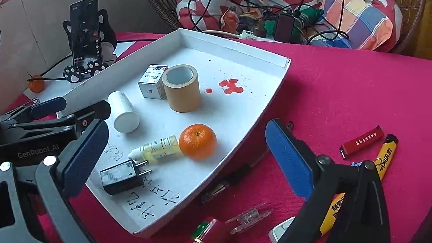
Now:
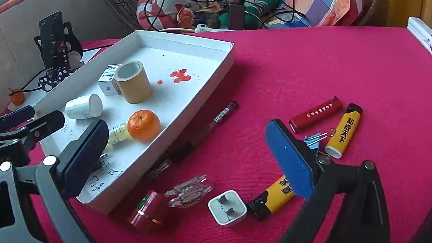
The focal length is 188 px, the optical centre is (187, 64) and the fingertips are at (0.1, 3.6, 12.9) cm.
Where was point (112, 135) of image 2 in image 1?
[160, 148]
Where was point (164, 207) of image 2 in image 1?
[223, 234]
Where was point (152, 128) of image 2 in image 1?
[210, 146]
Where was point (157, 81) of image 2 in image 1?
[206, 89]
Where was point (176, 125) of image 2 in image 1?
[239, 147]
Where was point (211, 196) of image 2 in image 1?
[274, 223]
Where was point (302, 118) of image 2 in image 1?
[352, 145]
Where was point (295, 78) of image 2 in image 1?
[344, 102]
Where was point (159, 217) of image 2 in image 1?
out of view
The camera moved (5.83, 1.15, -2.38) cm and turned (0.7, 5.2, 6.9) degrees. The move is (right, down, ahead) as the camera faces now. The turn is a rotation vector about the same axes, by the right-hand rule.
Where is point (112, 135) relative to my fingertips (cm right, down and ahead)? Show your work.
Same point in image 1: (160, 148)
Lens distortion: too large to triangulate
Depth ≈ 21.2 cm
Right of the camera ≈ -9.4 cm
Down from the camera ≈ 8.9 cm
From the fingertips = (right, down, depth) - fingertips = (-9.4, 8.9, 21.2) - (0.1, 3.6, 12.9) = (-9.5, 5.3, 8.3) cm
If I closed now, would that point be between the fingertips? no
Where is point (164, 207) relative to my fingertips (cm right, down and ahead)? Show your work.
Same point in image 1: (223, 234)
Lens distortion: too large to triangulate
Depth ≈ 12.9 cm
Right of the camera ≈ -2.0 cm
Down from the camera ≈ 12.5 cm
From the fingertips = (right, down, depth) - fingertips = (-2.0, 12.5, 12.9) - (0.1, 3.6, 12.9) = (-2.1, 8.9, 0.0) cm
If I closed now, would that point be between the fingertips? no
